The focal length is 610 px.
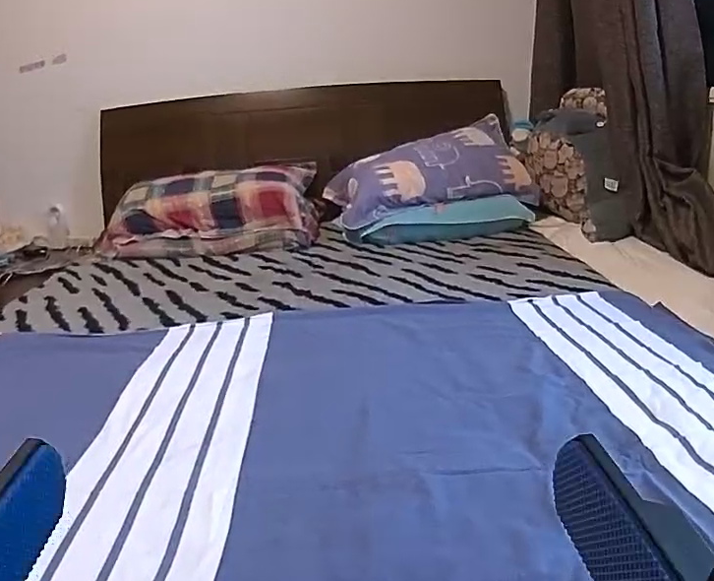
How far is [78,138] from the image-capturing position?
6.980ft

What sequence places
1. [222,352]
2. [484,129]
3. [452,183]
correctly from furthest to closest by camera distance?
[484,129], [452,183], [222,352]

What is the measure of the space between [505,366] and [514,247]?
812 mm

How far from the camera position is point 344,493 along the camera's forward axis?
1.873 feet

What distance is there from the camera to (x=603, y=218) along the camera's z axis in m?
1.639

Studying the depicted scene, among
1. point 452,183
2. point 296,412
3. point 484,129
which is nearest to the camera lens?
point 296,412

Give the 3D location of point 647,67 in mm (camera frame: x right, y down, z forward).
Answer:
(759, -563, 1362)

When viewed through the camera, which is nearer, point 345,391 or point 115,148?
point 345,391

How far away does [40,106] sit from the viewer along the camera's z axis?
2091mm

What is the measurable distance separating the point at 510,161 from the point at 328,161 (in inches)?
24.93

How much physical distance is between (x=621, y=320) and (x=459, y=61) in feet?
4.615

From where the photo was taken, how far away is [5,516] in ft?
0.273

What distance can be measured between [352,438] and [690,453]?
391 mm

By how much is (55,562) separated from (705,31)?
1.683 m

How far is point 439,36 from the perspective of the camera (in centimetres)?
208.2

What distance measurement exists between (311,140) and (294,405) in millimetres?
1482

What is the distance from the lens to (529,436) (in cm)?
66.7

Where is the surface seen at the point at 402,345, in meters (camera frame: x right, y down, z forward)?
(0.074, 0.087, 0.971)

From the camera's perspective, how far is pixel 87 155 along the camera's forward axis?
2.143m

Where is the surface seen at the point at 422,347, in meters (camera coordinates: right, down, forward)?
(0.104, 0.089, 0.958)

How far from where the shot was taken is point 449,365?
0.878 m

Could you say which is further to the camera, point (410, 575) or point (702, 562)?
point (410, 575)

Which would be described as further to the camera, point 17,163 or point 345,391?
point 17,163
